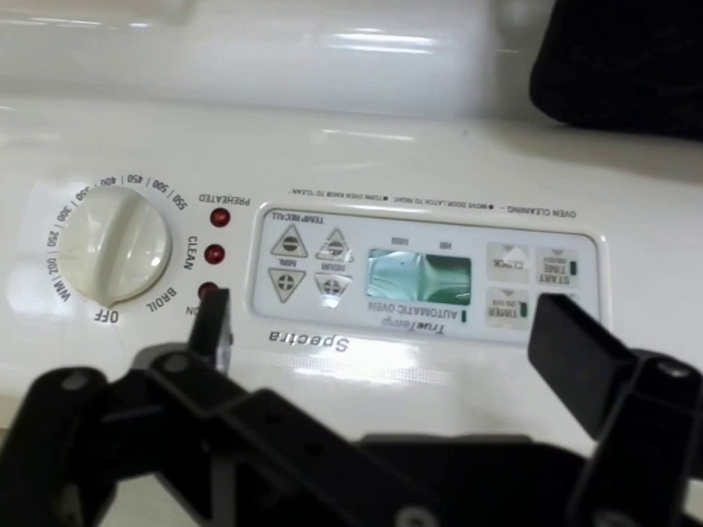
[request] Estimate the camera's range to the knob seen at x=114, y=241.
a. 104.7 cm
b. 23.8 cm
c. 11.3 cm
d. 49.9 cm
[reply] b. 23.8 cm
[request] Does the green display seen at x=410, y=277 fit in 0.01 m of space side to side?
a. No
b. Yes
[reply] a. No
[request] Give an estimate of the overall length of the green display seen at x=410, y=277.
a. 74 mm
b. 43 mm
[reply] b. 43 mm
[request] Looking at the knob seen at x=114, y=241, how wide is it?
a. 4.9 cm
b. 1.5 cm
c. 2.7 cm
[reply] a. 4.9 cm
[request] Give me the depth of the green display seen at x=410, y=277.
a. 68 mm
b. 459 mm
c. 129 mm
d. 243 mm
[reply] d. 243 mm
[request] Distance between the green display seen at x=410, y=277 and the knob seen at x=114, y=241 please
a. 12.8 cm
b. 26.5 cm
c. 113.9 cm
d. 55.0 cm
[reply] a. 12.8 cm
